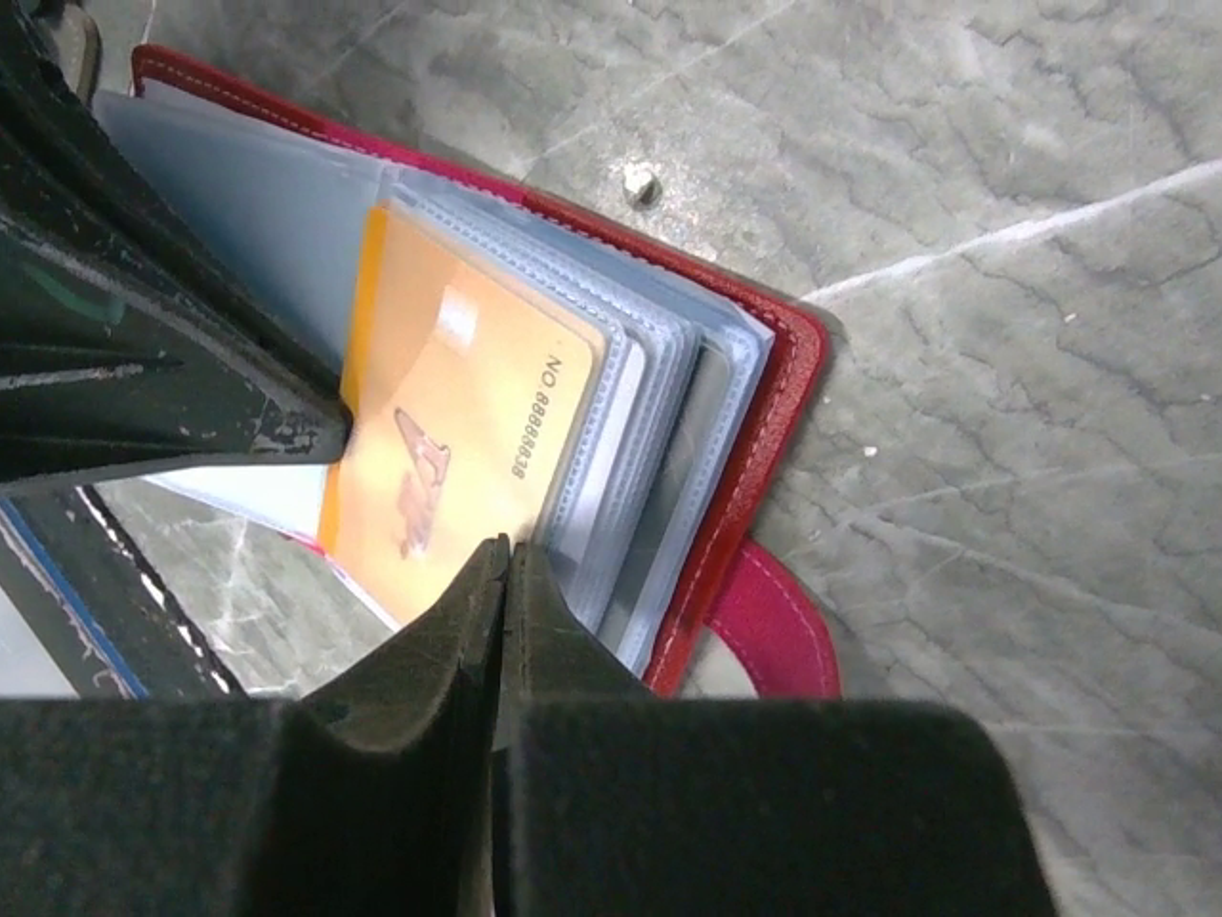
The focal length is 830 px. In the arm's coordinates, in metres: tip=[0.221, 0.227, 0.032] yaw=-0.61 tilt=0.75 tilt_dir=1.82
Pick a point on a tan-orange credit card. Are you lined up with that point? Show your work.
Tan-orange credit card: pixel (468, 371)
Going straight down, the gripper lands at: (578, 511)
Error right in the image ≈ -0.012 m
Error up in the image ≈ 0.032 m
Image right, in the arm's axes = (cos(yaw), sin(yaw)) = (cos(-0.61), sin(-0.61)) = (0.820, -0.573)
Image up, in the arm's axes = (-sin(yaw), cos(yaw)) = (0.573, 0.820)
Move = error right * image right + error up * image up = -0.012 * (0.820, -0.573) + 0.032 * (0.573, 0.820) = (0.008, 0.033) m
Goal = tip + move = (0.221, 0.227) + (0.008, 0.033) = (0.229, 0.260) m
Distance to move = sqrt(0.008^2 + 0.033^2) = 0.034 m
Lined up (within 0.02 m)? 0.034 >= 0.02, so no
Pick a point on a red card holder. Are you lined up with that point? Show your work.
Red card holder: pixel (799, 352)
Going straight down, the gripper lands at: (578, 511)
Error right in the image ≈ 0.041 m
Error up in the image ≈ 0.041 m
Image right, in the arm's axes = (cos(yaw), sin(yaw)) = (cos(-0.61), sin(-0.61)) = (0.820, -0.573)
Image up, in the arm's axes = (-sin(yaw), cos(yaw)) = (0.573, 0.820)
Move = error right * image right + error up * image up = 0.041 * (0.820, -0.573) + 0.041 * (0.573, 0.820) = (0.057, 0.010) m
Goal = tip + move = (0.221, 0.227) + (0.057, 0.010) = (0.278, 0.237) m
Distance to move = sqrt(0.057^2 + 0.010^2) = 0.058 m
Lined up (within 0.02 m)? 0.058 >= 0.02, so no
